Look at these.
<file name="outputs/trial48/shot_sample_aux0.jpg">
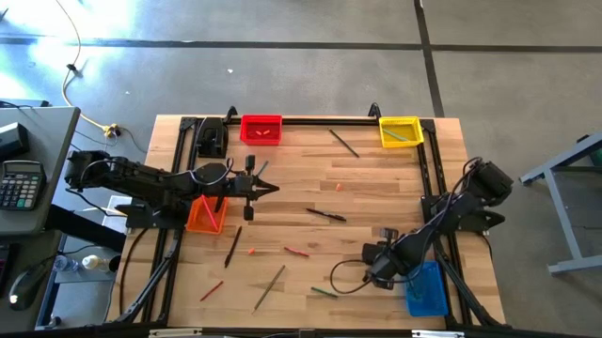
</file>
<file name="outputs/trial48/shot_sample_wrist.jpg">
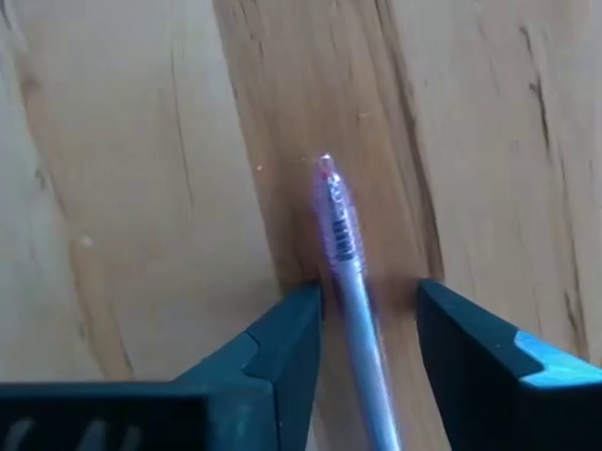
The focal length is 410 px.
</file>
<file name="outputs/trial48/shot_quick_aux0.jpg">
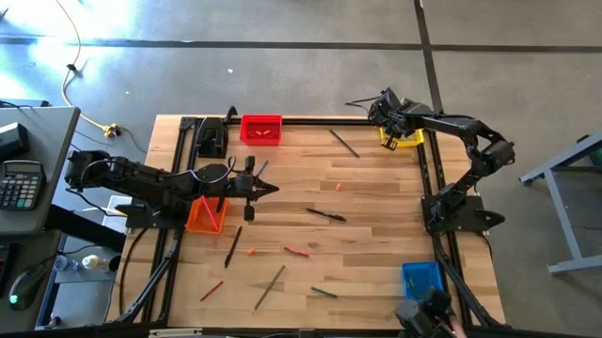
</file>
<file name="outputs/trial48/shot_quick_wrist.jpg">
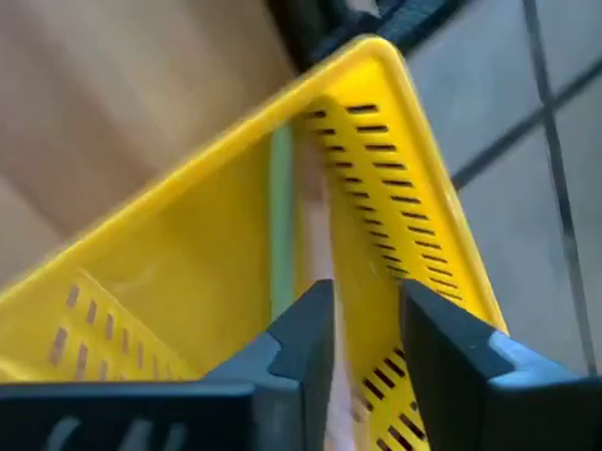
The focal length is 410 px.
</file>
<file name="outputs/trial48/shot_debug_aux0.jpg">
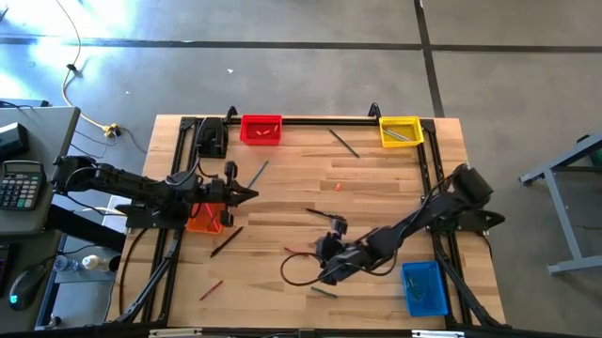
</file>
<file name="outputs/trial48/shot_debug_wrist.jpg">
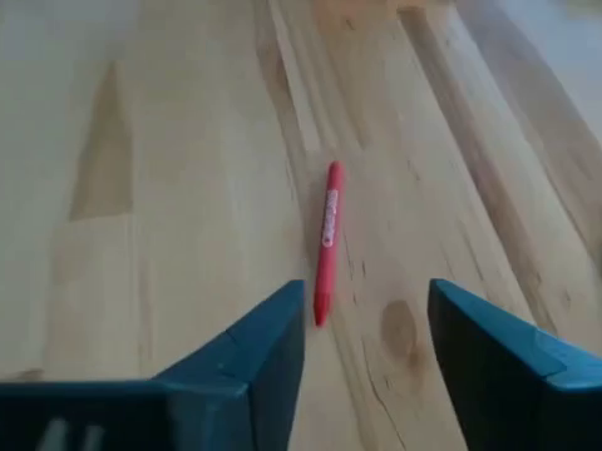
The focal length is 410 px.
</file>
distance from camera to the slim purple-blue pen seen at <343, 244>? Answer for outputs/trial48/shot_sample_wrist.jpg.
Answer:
roughly 3.8 inches
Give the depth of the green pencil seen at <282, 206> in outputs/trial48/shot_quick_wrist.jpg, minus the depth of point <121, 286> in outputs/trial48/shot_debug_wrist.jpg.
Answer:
-1.3 inches
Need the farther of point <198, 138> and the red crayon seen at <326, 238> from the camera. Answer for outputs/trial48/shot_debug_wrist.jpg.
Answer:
point <198, 138>
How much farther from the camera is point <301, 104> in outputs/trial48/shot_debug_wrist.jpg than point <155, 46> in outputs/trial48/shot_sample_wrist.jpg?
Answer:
5.9 inches
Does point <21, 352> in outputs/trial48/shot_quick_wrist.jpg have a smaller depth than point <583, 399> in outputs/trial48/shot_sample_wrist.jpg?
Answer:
no
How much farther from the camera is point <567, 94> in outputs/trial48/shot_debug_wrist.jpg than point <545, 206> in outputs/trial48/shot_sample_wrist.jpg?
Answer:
5.8 inches
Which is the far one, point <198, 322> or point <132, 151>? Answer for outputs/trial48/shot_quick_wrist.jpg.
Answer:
point <198, 322>
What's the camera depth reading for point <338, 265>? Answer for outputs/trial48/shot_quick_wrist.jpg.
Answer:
roughly 7.1 inches
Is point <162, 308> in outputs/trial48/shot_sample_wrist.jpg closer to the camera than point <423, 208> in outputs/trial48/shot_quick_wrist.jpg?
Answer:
yes
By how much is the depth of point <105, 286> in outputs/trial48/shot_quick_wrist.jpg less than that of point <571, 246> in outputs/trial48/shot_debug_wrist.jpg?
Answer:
2.2 inches
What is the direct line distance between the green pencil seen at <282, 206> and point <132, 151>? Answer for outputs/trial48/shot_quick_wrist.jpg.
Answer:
roughly 2.2 inches
